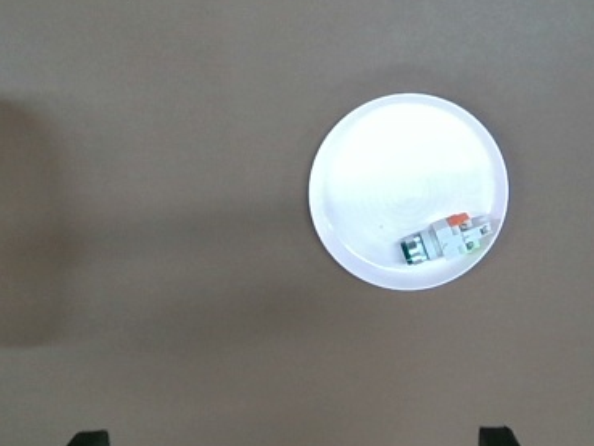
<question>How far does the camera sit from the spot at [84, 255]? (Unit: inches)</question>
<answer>Approx. 25.2 inches.</answer>
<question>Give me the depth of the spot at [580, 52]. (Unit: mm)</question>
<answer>Approx. 547 millimetres.</answer>
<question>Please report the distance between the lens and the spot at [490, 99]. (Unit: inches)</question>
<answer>Approx. 22.2 inches.</answer>
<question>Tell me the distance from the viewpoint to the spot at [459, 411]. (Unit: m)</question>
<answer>Approx. 0.624 metres.</answer>
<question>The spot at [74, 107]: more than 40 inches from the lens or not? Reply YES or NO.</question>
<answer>NO.</answer>
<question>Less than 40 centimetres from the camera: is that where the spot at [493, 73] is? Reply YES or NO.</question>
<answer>NO.</answer>
